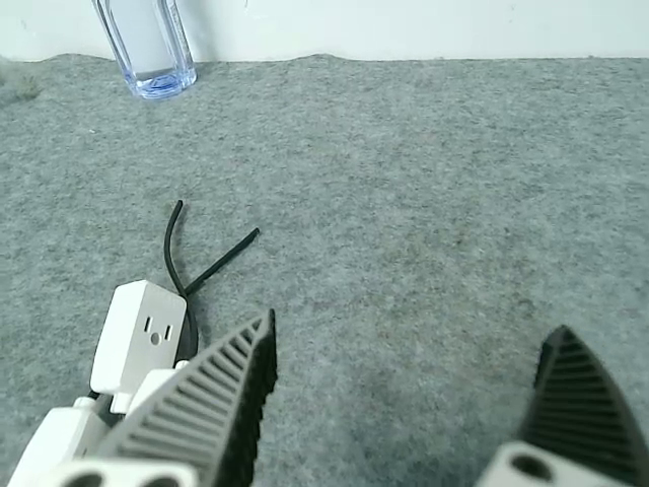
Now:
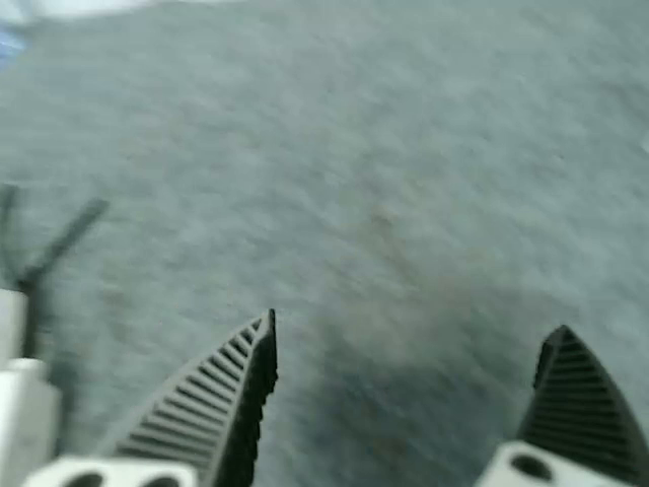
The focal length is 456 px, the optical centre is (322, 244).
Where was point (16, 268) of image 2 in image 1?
[182, 277]
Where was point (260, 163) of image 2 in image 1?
[401, 218]
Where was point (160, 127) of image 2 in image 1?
[313, 171]
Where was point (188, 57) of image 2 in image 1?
[342, 111]
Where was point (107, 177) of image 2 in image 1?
[263, 209]
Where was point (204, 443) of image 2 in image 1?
on the gripper
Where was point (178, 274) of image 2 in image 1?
[318, 309]
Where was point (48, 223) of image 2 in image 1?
[210, 242]
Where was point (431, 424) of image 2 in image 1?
out of view
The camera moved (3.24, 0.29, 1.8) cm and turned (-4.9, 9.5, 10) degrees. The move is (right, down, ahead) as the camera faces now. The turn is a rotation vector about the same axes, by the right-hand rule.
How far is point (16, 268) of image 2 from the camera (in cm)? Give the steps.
Match in image 1: (182, 277)
Lens distortion: small
Without the rotation = (182, 277) rotated by (4.9, -9.5, -10) degrees = (100, 271)
Shift in x = 100 - 16 = 84 px
Pixels from centre = 100 - 322 = -222 px
Depth = (focal length * move right - pixels from centre * move ahead) / shift = (456 * 3.24 - (-222) * 1.8) / 84 = (1477.44 - (-399.6)) / 84 = 1877.04 / 84 = 22.3 cm
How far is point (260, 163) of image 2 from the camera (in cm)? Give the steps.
Match in image 1: (401, 218)
Lens distortion: small
Without the rotation = (401, 218) rotated by (4.9, -9.5, -10) degrees = (316, 173)
Shift in x = 316 - 260 = 56 px
Pixels from centre = 316 - 322 = -6 px
Depth = (focal length * move right - pixels from centre * move ahead) / shift = (456 * 3.24 - (-6) * 1.8) / 56 = (1477.44 - (-10.8)) / 56 = 1488.24 / 56 = 26.6 cm
